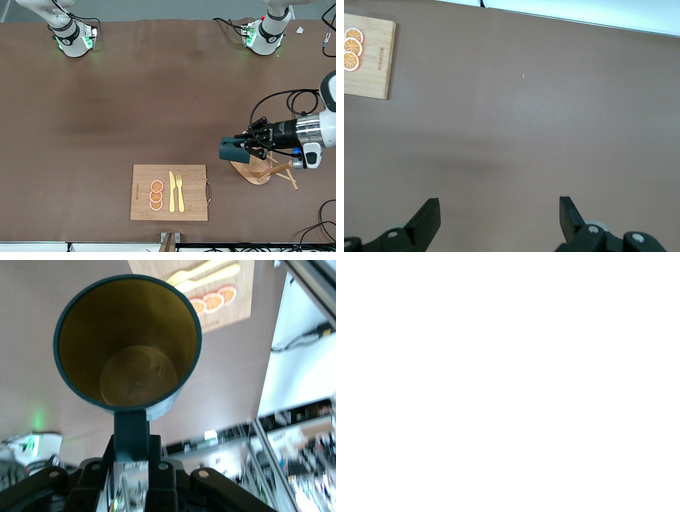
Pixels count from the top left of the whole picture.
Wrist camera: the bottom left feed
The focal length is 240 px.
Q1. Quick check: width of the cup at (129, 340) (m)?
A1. It measures about 0.081 m.

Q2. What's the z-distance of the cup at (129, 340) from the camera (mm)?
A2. Estimated at 216 mm.

